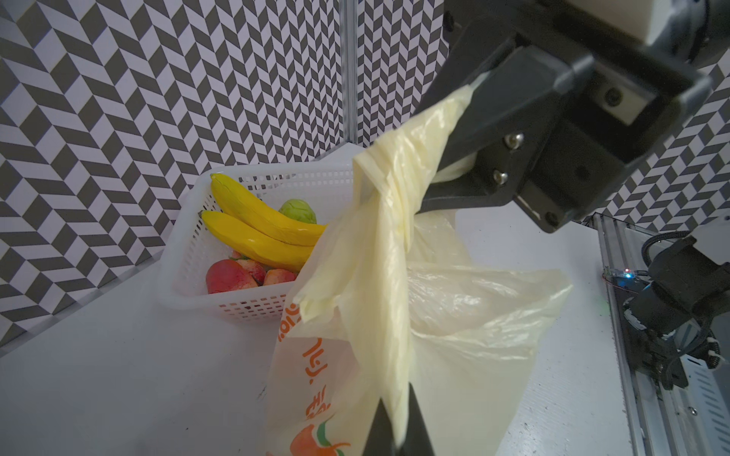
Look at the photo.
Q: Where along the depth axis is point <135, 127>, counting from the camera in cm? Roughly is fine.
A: 36 cm.
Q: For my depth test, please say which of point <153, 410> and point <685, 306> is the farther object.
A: Point <685, 306>.
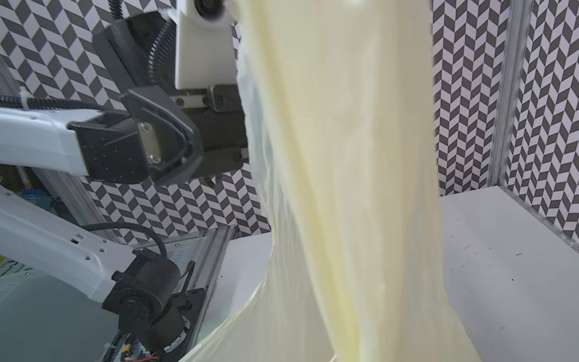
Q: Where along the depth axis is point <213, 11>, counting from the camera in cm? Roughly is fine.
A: 24 cm.
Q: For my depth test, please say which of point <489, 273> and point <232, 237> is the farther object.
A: Point <232, 237>.
